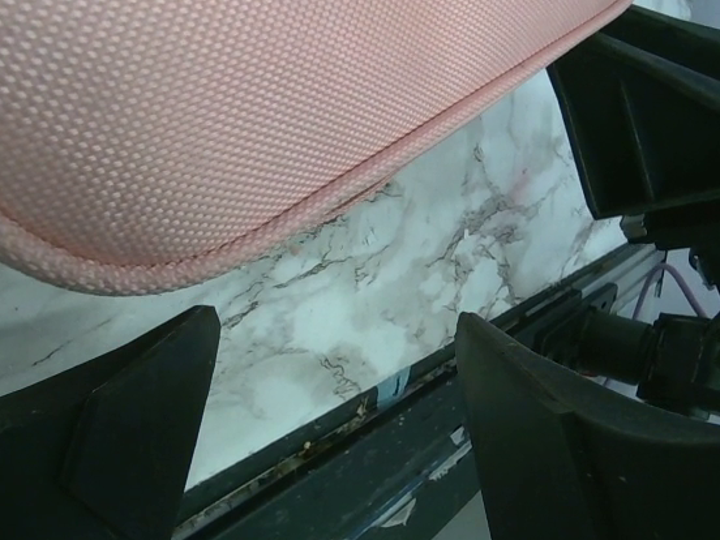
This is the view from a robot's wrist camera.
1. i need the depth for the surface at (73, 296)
16.0 cm
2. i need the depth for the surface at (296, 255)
22.6 cm
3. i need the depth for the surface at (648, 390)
44.9 cm
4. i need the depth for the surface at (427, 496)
35.8 cm
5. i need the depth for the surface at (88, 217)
8.5 cm
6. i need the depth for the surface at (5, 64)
7.1 cm
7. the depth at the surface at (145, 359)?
10.0 cm
